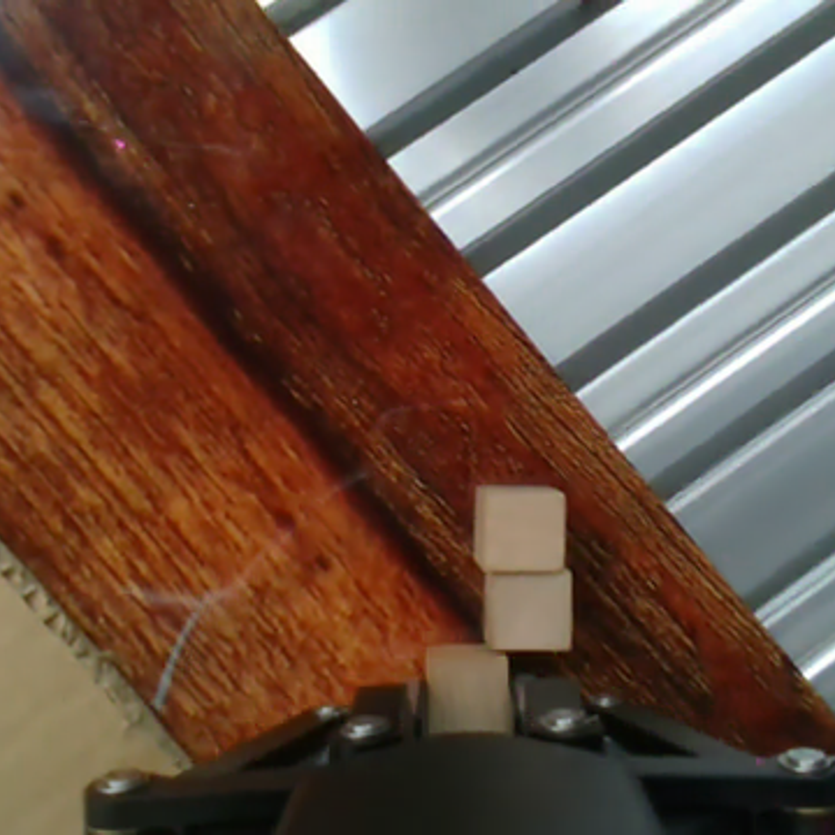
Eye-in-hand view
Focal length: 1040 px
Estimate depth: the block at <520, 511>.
0.256 m
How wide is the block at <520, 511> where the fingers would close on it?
0.022 m
